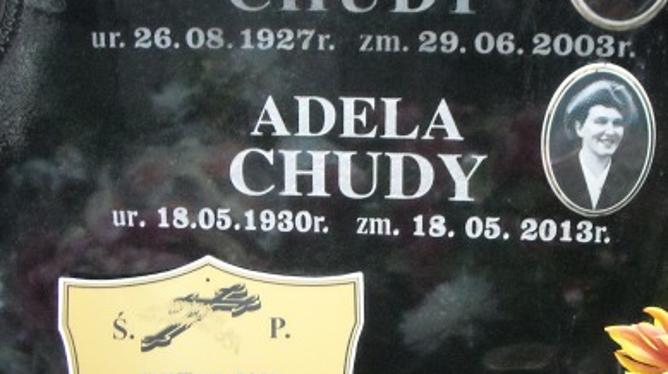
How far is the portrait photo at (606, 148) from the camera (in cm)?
85.2
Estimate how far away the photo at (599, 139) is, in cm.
85.2
